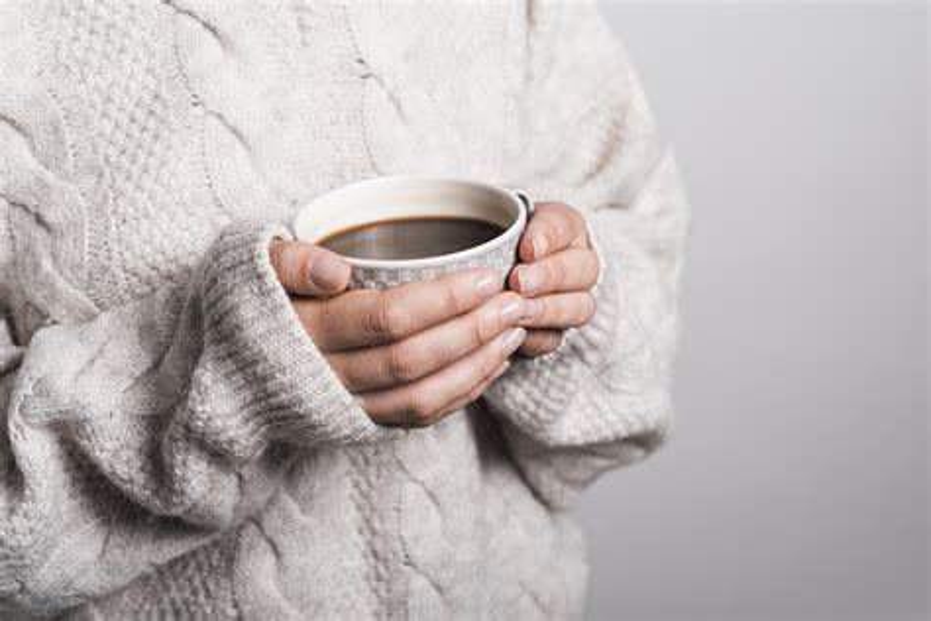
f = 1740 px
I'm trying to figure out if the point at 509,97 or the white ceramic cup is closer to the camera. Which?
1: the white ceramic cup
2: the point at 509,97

1

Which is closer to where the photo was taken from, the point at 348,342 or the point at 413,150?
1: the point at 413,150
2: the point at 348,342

2

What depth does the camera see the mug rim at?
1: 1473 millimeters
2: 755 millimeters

2

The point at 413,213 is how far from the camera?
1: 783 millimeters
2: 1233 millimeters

1

